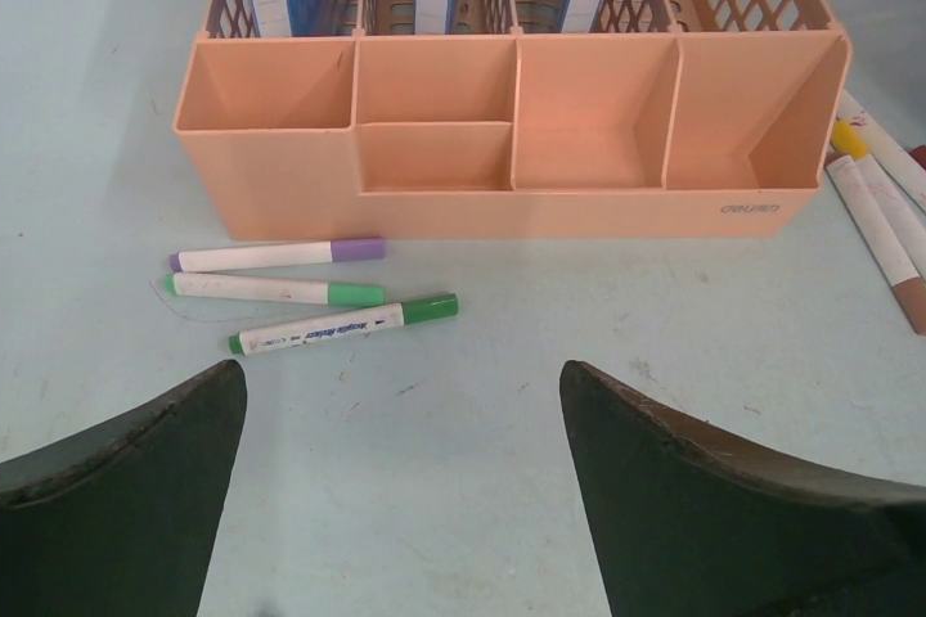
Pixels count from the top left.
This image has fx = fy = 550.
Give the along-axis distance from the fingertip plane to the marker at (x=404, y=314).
4.1 in
